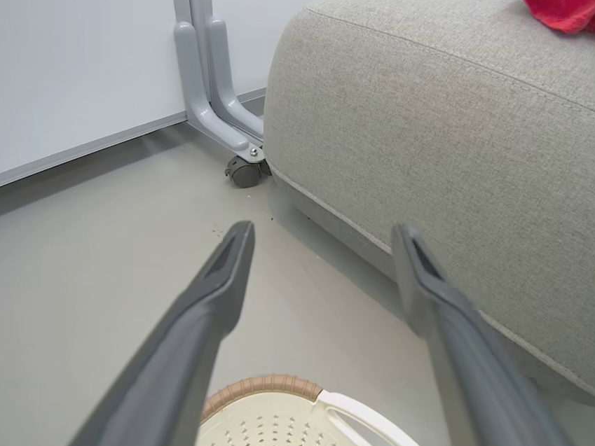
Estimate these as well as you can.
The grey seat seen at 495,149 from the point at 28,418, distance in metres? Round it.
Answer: 0.52 m
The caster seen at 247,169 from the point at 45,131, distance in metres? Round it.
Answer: 0.31 m
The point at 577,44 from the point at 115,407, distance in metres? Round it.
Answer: 0.39 m
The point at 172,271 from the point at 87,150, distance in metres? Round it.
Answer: 0.26 m
